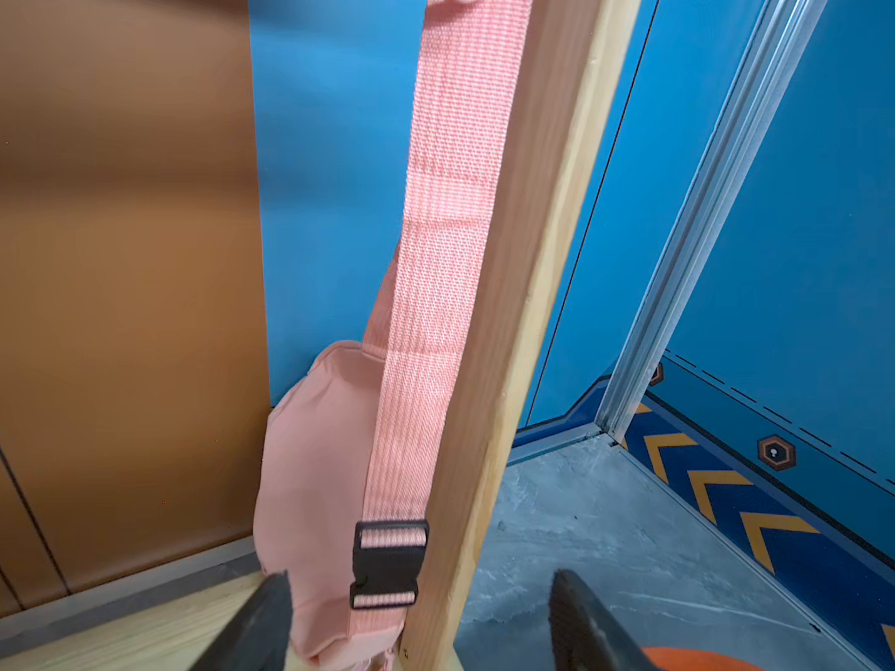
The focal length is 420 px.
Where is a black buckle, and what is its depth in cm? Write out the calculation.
Pixel: (384, 568)
Edges: (352, 561), (421, 566)
Size in pixels = sqrt((421 - 352)^2 + (566 - 561)^2) = 69 px
Actual size: about 4.1 cm
Distance from the camera = focal length * actual size / size in pixels = 420 * 4.1 / 69 = 25.0 cm
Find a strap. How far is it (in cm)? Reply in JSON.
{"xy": [472, 40], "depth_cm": 15.0}
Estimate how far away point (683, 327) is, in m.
0.659
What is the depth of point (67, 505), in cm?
37.2
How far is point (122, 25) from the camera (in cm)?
24.6
